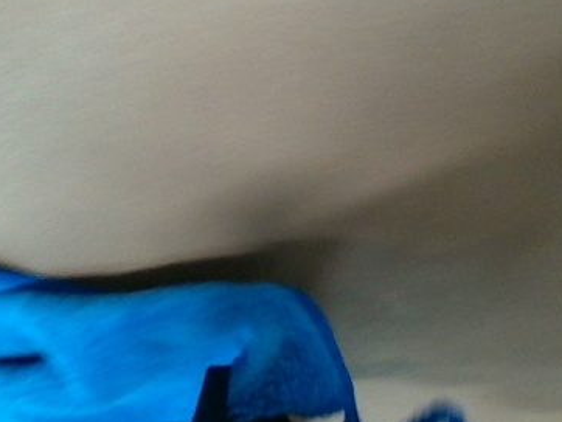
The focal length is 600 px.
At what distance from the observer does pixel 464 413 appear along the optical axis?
0.522 ft

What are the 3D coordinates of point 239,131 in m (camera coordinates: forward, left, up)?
(0.125, 0.009, 0.017)

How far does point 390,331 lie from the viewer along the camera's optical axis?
0.487ft

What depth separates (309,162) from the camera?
0.124m

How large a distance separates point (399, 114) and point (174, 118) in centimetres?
4.9

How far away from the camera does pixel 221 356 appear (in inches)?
6.27

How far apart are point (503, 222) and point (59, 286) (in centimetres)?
13.8

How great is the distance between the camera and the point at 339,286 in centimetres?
14.5

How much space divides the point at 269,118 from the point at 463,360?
76 mm

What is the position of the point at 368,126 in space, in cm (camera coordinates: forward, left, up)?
(11.3, -1.7, 1.6)

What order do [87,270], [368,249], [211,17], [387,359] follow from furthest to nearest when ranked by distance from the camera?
1. [87,270]
2. [387,359]
3. [368,249]
4. [211,17]

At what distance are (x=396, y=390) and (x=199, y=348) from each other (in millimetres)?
54

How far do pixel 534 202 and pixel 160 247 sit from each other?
9.5cm

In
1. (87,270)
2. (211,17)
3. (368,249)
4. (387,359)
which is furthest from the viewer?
(87,270)

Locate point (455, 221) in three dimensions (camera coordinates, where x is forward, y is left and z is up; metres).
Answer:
(0.121, -0.035, -0.002)

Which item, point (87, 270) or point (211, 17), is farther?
point (87, 270)

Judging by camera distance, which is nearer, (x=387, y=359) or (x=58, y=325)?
(x=387, y=359)

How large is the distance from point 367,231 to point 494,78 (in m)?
0.045

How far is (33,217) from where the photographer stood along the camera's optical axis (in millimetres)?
175

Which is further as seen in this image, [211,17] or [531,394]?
[531,394]

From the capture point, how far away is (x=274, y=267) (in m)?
0.150

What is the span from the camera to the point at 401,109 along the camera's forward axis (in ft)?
0.355

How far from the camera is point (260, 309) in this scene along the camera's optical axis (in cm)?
14.6
